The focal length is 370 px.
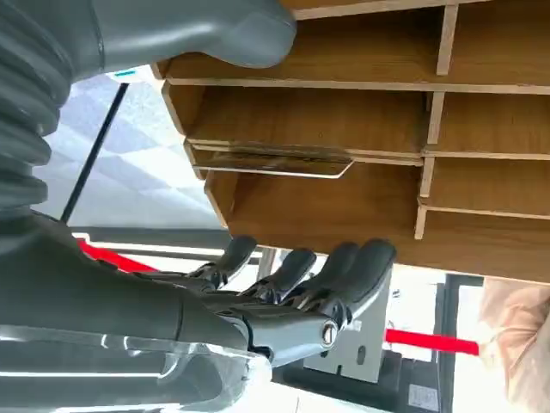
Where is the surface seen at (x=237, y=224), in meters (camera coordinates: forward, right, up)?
(0.198, -0.019, -0.009)

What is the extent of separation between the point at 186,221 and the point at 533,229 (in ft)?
13.064

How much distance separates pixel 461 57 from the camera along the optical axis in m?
0.113

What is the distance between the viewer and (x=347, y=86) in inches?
4.81

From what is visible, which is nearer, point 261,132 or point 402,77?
point 402,77

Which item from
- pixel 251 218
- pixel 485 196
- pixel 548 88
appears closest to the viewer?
pixel 548 88

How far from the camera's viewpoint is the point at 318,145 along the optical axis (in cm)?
14.4

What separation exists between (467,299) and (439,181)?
11.776 feet

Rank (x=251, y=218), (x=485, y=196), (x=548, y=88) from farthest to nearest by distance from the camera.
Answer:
(x=251, y=218)
(x=485, y=196)
(x=548, y=88)

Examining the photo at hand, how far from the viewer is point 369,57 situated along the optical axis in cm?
12.3

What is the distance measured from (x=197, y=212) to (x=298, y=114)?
3562mm

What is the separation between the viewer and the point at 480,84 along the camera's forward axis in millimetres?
107

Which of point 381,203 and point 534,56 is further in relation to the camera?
point 381,203

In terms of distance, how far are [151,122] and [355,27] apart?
223.7cm

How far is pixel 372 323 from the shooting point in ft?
3.495

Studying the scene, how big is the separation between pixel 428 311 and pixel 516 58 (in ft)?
11.726

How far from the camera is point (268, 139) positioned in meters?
0.151

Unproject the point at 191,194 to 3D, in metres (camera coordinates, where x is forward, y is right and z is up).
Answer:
(3.220, -0.708, 0.106)

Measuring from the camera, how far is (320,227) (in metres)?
0.183

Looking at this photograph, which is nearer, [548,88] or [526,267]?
[548,88]

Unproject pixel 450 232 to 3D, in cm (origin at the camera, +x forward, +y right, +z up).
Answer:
(16.4, 8.0, -1.2)

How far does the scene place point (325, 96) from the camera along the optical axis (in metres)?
0.153

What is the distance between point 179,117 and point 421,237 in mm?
117
